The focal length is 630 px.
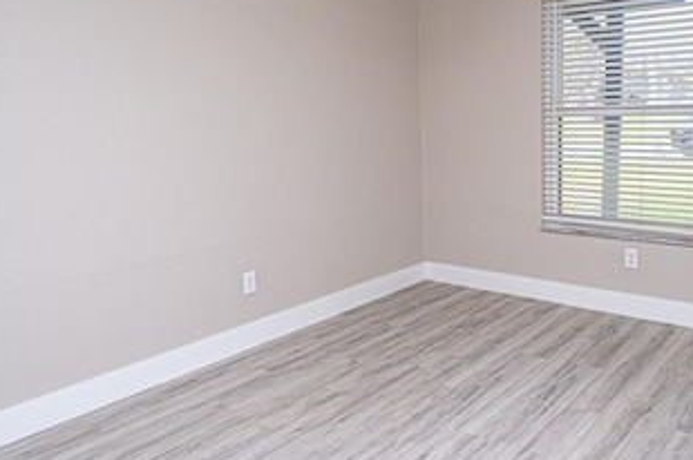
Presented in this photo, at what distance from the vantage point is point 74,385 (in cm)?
300

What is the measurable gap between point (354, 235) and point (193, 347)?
1.33 metres

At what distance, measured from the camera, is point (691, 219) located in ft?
11.4

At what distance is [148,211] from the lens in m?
3.17

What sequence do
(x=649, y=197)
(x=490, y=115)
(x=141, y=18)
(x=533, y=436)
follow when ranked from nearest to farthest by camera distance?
(x=533, y=436), (x=141, y=18), (x=649, y=197), (x=490, y=115)

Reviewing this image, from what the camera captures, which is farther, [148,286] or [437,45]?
[437,45]

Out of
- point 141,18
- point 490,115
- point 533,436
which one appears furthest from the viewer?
point 490,115

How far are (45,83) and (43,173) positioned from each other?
1.24ft

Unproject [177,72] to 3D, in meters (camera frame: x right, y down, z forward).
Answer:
(-0.82, -0.80, 3.20)

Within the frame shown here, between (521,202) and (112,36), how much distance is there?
2.72 m

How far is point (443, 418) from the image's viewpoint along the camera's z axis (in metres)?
2.73

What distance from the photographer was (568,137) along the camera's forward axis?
3979 mm

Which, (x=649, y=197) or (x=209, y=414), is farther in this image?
(x=649, y=197)

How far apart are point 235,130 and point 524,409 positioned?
6.78ft

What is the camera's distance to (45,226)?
9.31 ft

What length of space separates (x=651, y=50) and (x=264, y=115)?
2.31 m

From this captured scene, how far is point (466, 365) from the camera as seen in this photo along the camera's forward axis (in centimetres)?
326

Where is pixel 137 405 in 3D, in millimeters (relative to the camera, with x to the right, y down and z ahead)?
(-945, 803, 3082)

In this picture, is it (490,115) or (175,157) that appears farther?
(490,115)

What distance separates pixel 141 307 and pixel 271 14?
5.70 ft

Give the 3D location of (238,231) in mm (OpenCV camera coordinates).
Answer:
(-579, -3, 3563)

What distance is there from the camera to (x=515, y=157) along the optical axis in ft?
13.9

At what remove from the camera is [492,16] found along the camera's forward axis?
4181 mm
